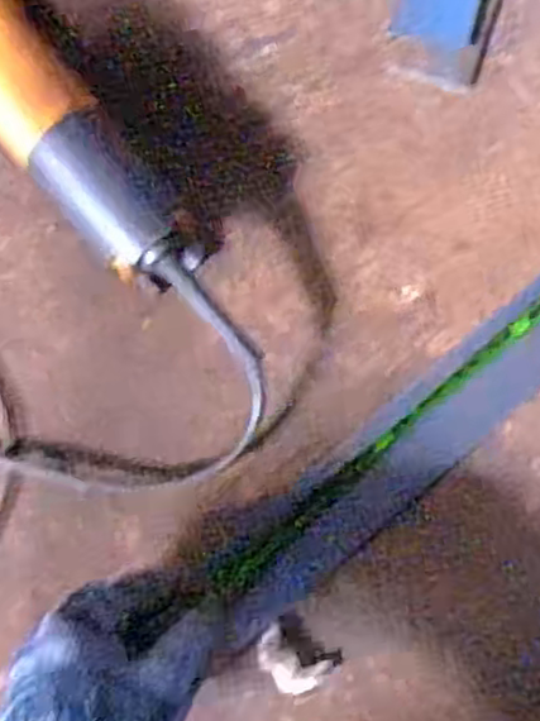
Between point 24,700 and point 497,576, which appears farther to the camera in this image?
point 497,576

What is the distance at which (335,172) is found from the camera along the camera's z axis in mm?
517

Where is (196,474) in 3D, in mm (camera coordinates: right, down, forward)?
(-42, 64, 499)

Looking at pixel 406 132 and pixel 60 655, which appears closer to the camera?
pixel 60 655

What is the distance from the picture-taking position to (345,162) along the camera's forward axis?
51.8 cm

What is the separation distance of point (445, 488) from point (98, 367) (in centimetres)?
21.1

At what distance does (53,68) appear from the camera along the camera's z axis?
48.7 cm

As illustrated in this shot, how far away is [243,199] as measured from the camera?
0.51 m

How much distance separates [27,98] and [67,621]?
277 mm

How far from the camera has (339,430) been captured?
0.51m

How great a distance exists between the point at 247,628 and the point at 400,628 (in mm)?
84

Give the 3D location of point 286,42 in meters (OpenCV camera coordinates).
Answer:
(0.010, -0.195, 0.525)

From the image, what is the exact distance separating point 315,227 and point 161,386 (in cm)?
13.1

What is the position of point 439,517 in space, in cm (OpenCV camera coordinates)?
(9.5, 8.8, 49.9)

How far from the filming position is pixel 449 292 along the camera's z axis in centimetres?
50.9

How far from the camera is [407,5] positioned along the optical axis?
1.714 ft

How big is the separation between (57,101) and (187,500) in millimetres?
236

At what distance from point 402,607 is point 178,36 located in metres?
0.36

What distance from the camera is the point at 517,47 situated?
51.9cm

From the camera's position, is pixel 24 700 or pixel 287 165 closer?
pixel 24 700

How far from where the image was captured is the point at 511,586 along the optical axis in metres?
0.49
